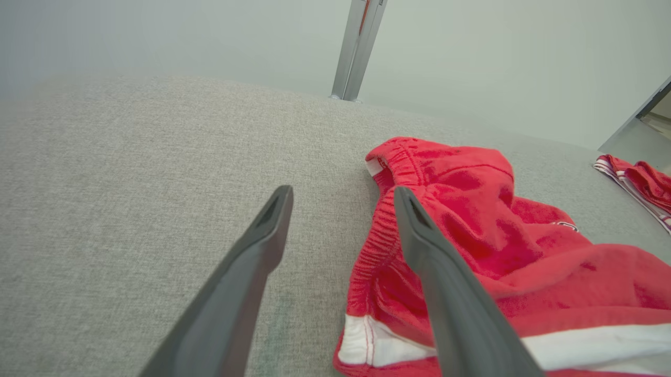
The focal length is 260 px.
**How far away from the viewer does the gathered elastic waistband at (378, 235) sit? (in inches)**
4.7 inches

**How far away from the viewer does the point at (531, 265) sit? (in inches)**
5.5 inches

**How far away from the viewer does the point at (590, 233) sit? (in inches)**
10.4 inches

**How far away from the viewer does the point at (247, 21) sit? (in inches)**
21.9 inches

**How far away from the viewer does the point at (603, 163) sit? (in inches)**
16.3 inches

**How far away from the viewer does the point at (513, 225) sit? (in inches)**
5.5 inches

**I'd like the distance from the camera to the point at (132, 181). (in inches)**
7.3 inches

